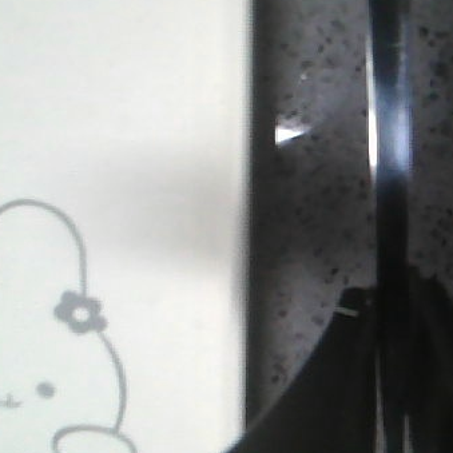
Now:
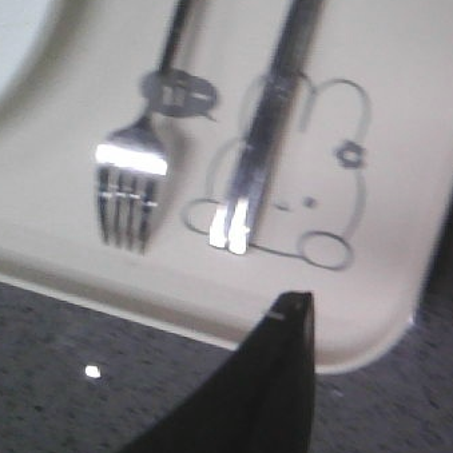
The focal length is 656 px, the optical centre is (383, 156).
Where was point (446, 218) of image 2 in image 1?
[256, 371]
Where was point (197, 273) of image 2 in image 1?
out of view
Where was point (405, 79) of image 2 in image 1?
[126, 179]
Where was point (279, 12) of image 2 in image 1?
out of view
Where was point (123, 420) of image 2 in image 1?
out of view
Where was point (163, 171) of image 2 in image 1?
out of view
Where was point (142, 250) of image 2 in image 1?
out of view
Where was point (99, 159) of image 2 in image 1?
out of view
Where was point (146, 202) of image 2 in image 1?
out of view
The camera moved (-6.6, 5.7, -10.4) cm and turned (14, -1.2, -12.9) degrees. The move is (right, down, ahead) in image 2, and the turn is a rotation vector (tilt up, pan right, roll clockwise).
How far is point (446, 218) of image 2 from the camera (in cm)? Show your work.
Match in image 1: (256, 371)
Lens distortion: small
Without the rotation = (256, 371) rotated by (-14, 1.2, 12.9) degrees = (188, 527)
Shift in y = 527 - 218 = 309 px
Pixels from centre = 527 - 156 = 371 px
Depth = (focal length * move down - pixels from centre * move ahead) / shift = (656 * 5.7 - 371 * (-10.4)) / 309 = (3739.2 - (-3858.4)) / 309 = 7597.6 / 309 = 24.6 cm
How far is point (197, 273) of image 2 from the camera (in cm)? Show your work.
Match in image 1: out of view, so can't triangulate
Estimated depth ≈ 25.4 cm
